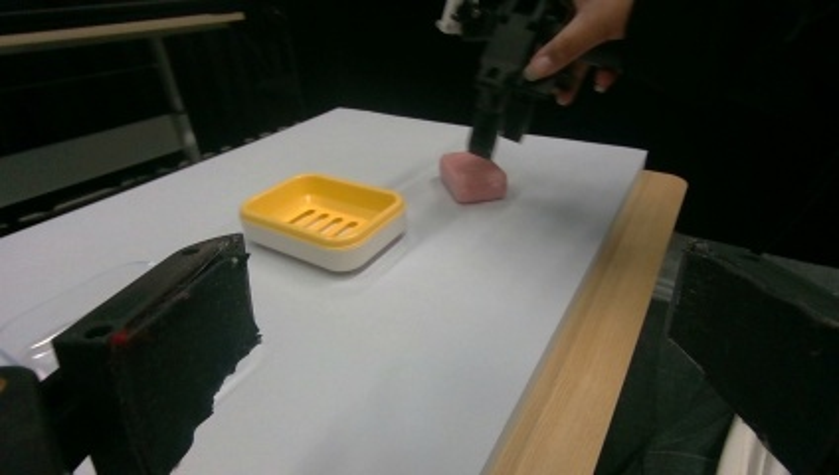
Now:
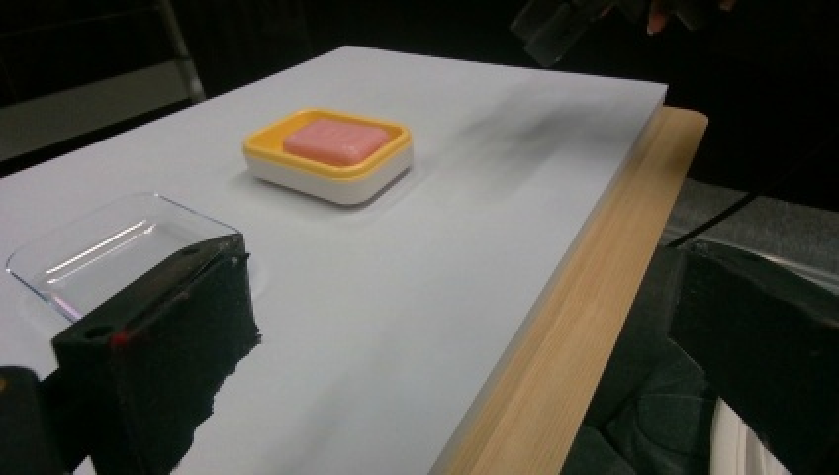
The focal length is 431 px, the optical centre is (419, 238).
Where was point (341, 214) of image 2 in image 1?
[334, 281]
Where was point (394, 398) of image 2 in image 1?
out of view
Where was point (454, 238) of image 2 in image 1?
[448, 307]
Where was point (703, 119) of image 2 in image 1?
[682, 185]
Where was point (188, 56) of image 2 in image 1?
[184, 110]
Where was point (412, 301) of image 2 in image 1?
[408, 375]
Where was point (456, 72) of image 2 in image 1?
[445, 135]
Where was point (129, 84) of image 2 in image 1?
[123, 136]
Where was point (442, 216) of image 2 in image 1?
[436, 284]
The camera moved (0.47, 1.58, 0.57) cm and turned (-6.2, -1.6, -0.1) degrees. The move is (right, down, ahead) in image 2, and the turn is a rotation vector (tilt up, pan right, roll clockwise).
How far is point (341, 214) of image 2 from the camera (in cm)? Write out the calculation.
Match in image 1: (334, 281)
Lens distortion: small
With the camera's turn undone = (334, 281) rotated by (6.2, 1.6, 0.1) degrees = (347, 234)
Disparity in y = 234 - 214 = 20 px
Pixels from centre = 234 - 238 = -4 px
Depth = (focal length * move down - pixels from centre * move ahead) / disparity = (431 * 1.58 - (-4) * 0.57) / 20 = (680.98 - (-2.28)) / 20 = 683.26 / 20 = 34.2 cm
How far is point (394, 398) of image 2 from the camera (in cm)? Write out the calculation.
Match in image 1: out of view, so can't triangulate
Depth: about 20.7 cm
